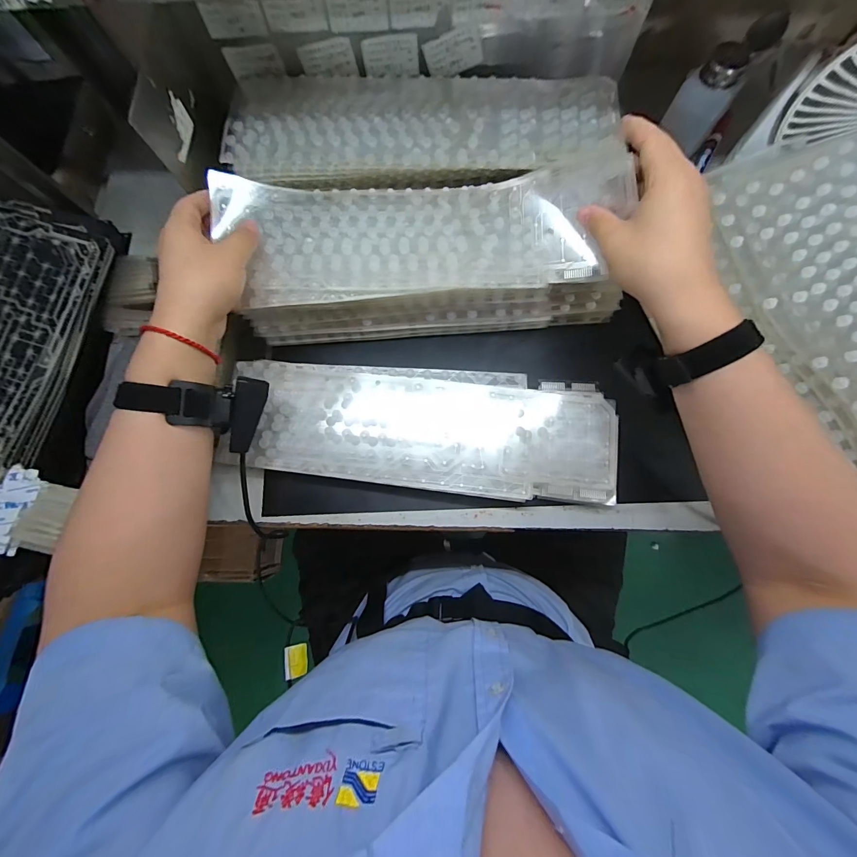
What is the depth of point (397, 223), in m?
0.32
